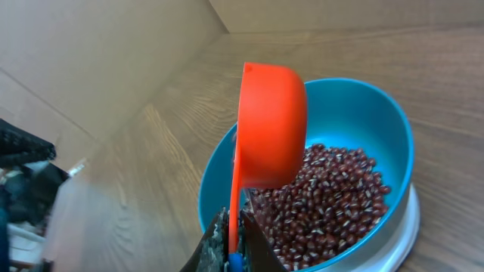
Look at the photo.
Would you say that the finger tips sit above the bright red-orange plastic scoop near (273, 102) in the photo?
No.
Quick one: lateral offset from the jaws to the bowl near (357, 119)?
It comes to 4.1 inches right.
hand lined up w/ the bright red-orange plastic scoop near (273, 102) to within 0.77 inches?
No
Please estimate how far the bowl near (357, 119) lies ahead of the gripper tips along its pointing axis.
The bowl near (357, 119) is 5.2 inches ahead.
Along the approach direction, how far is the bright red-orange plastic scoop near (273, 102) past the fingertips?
Roughly 0.8 inches ahead of the tips.
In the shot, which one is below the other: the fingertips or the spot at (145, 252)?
In the shot, the spot at (145, 252) is below the fingertips.
